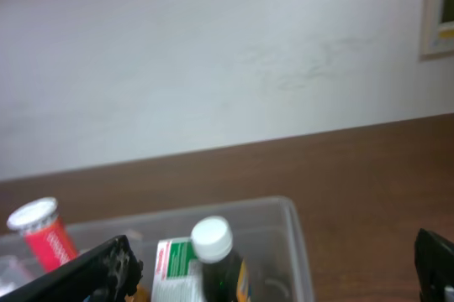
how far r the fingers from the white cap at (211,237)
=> about 13 cm
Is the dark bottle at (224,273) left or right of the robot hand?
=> left
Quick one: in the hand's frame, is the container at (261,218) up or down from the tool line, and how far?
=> down by 11 cm
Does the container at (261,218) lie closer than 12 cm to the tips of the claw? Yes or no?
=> no
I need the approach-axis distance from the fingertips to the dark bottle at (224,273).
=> about 9 cm
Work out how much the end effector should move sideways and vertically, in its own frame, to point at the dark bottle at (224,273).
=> left by 3 cm, down by 11 cm
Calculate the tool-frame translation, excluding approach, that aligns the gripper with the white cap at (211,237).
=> left by 4 cm, down by 8 cm
